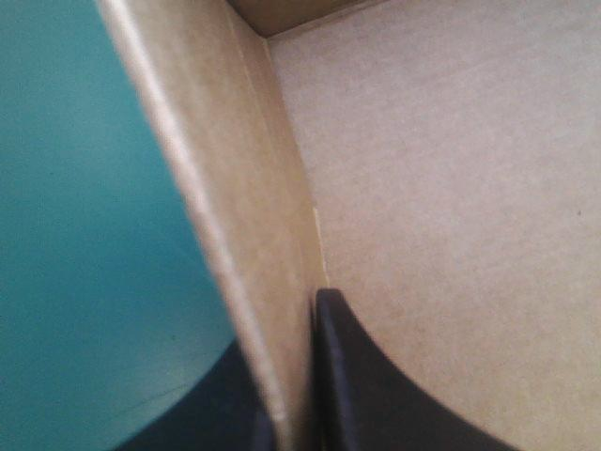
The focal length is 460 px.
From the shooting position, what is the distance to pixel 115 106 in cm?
23.9

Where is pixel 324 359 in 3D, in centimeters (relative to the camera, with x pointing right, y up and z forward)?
(0.6, -3.1, 9.3)

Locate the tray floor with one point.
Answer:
[452,170]

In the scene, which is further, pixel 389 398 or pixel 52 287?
pixel 52 287

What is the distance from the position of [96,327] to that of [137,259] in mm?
40

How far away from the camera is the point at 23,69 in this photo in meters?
0.242

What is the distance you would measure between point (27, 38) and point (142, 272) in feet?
0.444

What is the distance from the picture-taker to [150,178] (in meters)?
0.236

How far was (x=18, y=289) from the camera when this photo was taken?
242 millimetres

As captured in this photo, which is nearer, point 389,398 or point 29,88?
point 389,398

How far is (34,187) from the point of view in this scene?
24.0 centimetres

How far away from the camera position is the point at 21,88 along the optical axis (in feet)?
0.793

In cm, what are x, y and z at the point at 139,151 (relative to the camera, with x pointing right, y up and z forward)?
(-7.9, 2.6, 23.7)

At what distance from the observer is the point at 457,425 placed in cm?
6.3

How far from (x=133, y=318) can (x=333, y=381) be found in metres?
0.180

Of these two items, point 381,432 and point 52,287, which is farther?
point 52,287

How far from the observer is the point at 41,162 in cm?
24.0

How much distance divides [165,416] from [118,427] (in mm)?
193
